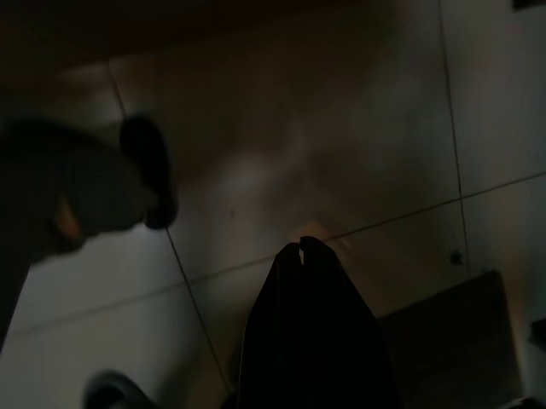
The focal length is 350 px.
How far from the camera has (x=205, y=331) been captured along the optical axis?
63.6 centimetres

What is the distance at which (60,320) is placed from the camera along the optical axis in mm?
595

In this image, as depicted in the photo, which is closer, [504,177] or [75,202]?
[75,202]

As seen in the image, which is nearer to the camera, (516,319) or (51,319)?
(51,319)

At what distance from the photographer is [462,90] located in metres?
0.655

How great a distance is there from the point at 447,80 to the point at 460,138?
116mm

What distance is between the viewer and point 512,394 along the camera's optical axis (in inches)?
32.49

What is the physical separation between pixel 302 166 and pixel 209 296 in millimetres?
293

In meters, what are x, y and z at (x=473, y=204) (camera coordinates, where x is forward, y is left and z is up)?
(0.713, -0.422, -0.008)

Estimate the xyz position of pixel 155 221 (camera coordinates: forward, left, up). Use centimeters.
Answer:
(57.8, 19.5, -3.7)

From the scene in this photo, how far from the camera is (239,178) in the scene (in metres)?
0.600

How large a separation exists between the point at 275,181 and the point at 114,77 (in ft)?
1.021

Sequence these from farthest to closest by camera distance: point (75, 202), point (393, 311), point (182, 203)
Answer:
point (393, 311)
point (182, 203)
point (75, 202)

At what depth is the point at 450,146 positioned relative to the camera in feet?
2.214

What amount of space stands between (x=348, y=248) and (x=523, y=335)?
518mm

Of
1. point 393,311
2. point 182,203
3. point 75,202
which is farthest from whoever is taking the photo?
point 393,311

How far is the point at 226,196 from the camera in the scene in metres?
0.599

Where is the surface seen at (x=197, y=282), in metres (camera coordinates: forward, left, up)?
(0.619, 0.134, -0.149)

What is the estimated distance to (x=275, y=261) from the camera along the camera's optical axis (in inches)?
3.80

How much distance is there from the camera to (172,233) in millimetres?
593

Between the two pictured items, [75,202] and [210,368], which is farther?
[210,368]

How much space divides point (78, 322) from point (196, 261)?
9.14 inches

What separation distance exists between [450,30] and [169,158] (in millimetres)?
559
